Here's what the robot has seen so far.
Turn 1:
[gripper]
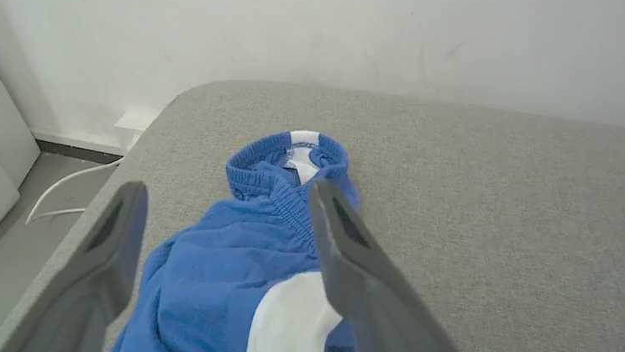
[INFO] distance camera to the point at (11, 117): 79.3 cm
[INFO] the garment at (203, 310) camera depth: 20.2 cm
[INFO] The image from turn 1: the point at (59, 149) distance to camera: 92.3 cm
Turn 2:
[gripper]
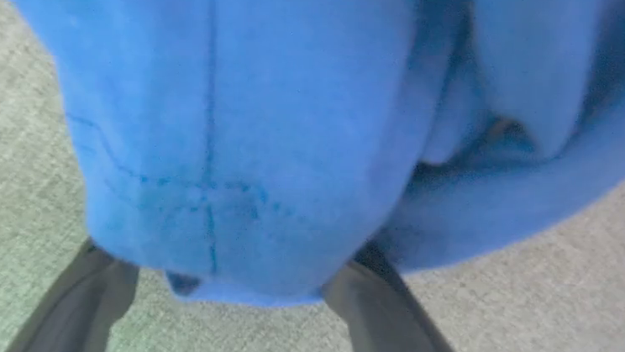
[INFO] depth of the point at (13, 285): 7.8 cm
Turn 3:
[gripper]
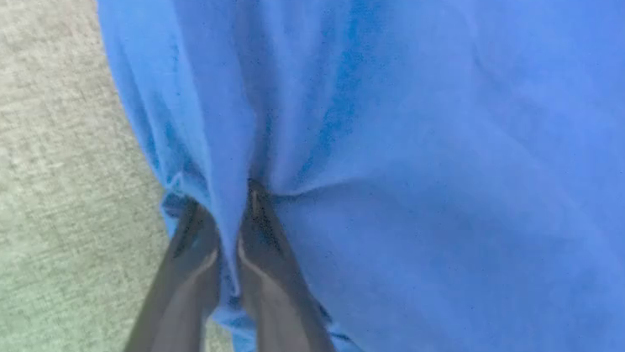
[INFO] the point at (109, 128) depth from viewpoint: 7.6 cm
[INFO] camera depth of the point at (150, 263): 8.4 cm
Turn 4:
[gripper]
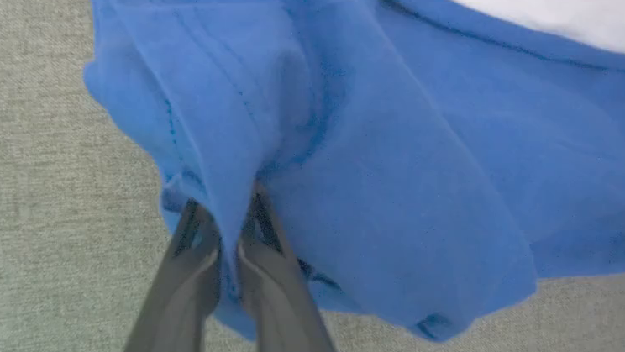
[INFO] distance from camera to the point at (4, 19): 11.9 cm
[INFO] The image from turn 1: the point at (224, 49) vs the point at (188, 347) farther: The point at (224, 49)
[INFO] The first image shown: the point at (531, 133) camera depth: 43.0 cm
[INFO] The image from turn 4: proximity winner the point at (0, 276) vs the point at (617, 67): The point at (0, 276)
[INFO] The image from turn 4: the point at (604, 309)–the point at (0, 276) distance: 24.1 cm
